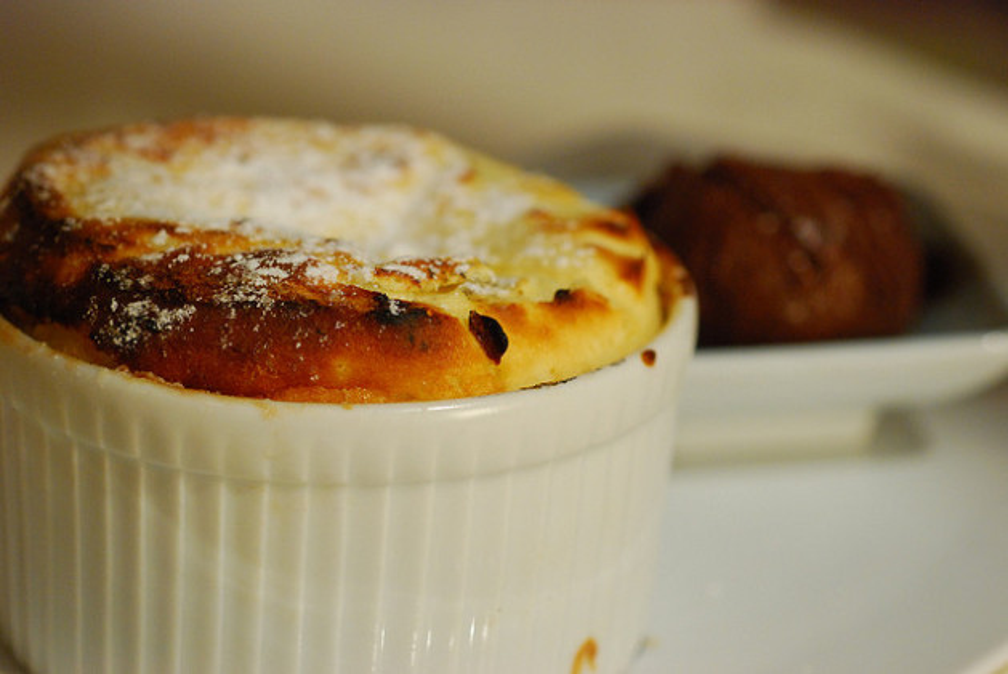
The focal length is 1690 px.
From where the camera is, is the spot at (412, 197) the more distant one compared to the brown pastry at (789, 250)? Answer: no
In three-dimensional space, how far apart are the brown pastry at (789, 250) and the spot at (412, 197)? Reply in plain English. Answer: approx 9.4 cm
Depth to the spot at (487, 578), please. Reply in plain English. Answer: Close to 20.6 cm.
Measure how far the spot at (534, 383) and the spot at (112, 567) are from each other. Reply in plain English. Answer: Straight line: 5.5 cm.
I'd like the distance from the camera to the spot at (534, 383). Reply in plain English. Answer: 20.5 cm from the camera.
